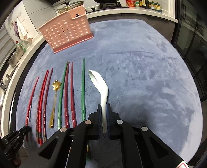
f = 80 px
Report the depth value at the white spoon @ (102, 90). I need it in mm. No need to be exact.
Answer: 144
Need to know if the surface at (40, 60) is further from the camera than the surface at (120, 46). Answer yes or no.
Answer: Yes
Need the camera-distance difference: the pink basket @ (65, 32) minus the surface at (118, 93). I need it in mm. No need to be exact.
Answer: 71
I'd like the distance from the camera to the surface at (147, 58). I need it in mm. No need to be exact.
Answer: 172
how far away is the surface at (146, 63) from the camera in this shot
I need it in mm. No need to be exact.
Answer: 166
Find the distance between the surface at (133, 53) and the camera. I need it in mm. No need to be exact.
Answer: 188
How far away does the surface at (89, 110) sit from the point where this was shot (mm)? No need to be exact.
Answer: 141
